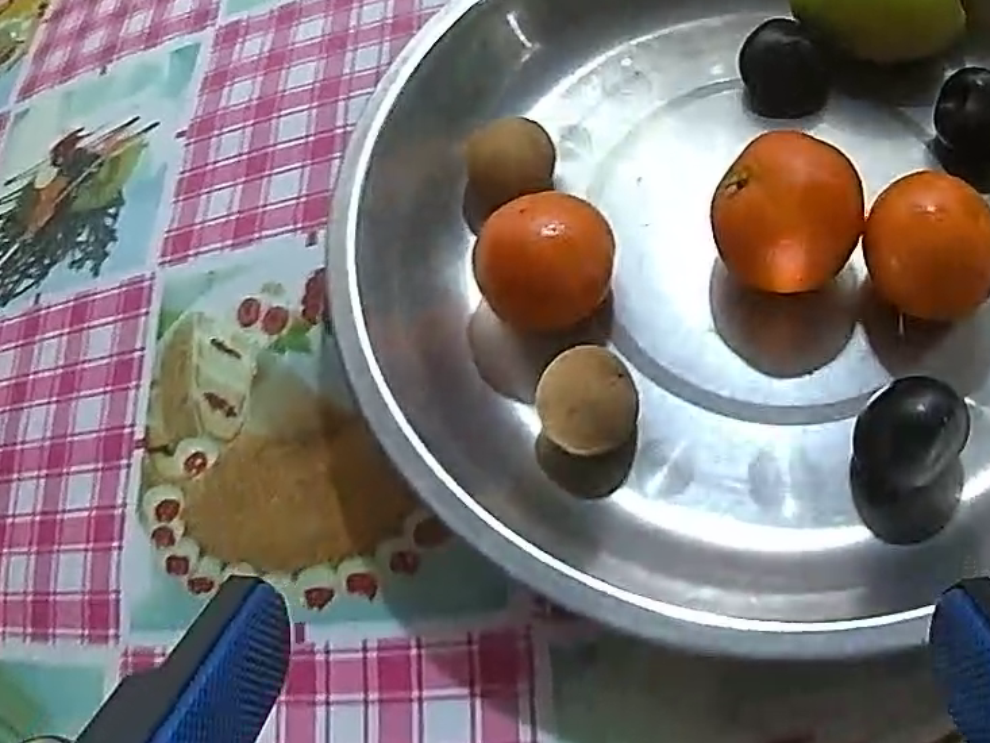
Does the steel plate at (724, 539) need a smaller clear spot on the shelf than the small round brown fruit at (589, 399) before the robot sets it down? no
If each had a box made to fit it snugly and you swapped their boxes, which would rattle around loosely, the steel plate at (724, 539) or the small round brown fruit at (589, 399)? the small round brown fruit
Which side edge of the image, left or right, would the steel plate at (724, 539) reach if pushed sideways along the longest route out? left
